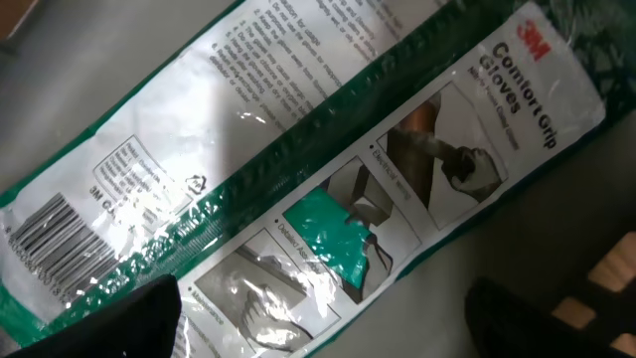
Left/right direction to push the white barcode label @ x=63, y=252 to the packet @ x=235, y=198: right.
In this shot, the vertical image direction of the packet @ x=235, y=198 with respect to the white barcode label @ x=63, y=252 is up.
